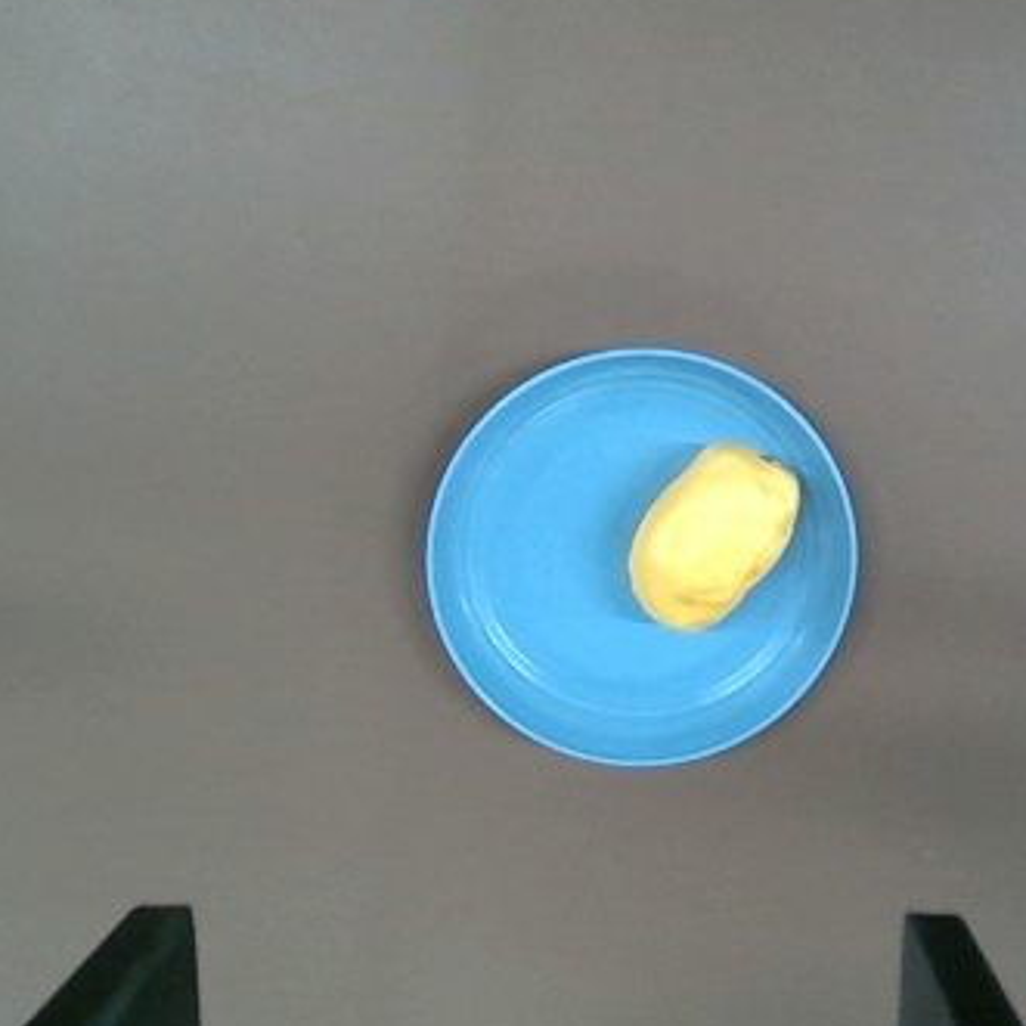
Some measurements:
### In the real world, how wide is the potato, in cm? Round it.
6 centimeters

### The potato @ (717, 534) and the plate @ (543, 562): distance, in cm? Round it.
9 centimeters

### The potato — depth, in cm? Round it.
53 centimeters

